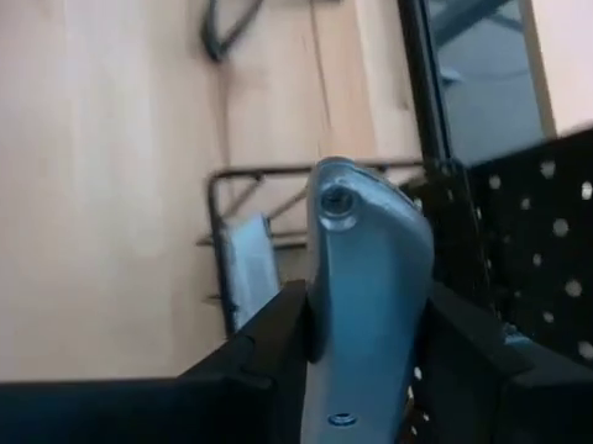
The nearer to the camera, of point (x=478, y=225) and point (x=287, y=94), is point (x=478, y=225).
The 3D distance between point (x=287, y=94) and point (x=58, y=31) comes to 144 millimeters.
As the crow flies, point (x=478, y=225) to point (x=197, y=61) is 203 millimeters.
